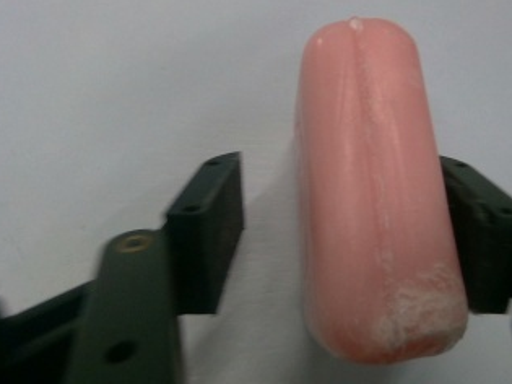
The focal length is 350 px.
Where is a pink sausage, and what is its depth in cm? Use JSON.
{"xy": [386, 295], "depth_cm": 6.4}
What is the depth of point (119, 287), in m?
0.060
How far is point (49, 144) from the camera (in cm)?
12.5
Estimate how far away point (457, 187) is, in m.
0.080
